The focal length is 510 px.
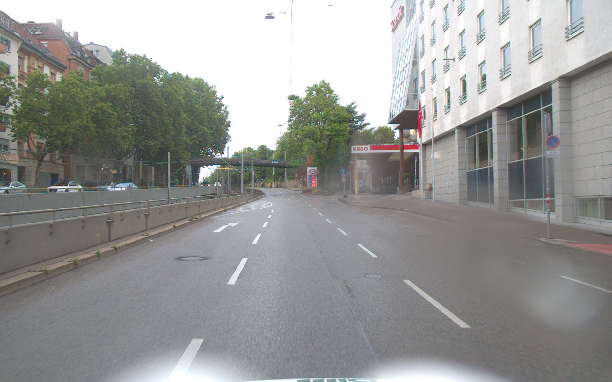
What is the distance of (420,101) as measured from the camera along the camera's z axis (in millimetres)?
40916

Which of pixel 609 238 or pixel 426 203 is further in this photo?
pixel 426 203

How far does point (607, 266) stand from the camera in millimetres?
10348

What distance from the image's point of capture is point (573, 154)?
21383 millimetres

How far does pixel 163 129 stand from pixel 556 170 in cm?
6396

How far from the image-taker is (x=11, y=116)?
48143 millimetres

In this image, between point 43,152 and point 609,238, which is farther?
point 43,152

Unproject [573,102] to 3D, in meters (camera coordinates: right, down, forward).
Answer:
(10.89, -3.36, 21.37)

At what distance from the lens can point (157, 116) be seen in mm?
74650

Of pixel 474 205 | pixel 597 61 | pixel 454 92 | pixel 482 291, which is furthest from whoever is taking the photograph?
pixel 454 92

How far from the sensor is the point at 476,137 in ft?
105

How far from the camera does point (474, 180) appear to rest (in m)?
34.1

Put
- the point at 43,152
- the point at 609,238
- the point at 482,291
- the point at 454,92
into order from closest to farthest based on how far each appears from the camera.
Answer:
the point at 482,291 → the point at 609,238 → the point at 454,92 → the point at 43,152

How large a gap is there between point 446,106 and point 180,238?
2636 cm

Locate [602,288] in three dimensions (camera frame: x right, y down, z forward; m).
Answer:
(4.65, 1.54, 8.21)

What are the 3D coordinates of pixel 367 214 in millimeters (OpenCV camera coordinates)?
(3332, 1515, 30671)

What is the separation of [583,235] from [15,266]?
51.3 feet

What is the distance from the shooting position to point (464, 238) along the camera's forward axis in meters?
16.4

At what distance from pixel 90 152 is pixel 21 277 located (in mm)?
65093

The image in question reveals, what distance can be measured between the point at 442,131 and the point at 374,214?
1083 cm

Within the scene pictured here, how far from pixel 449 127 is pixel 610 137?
17.2 m

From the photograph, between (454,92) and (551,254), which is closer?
(551,254)

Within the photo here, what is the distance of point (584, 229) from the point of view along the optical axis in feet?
58.1
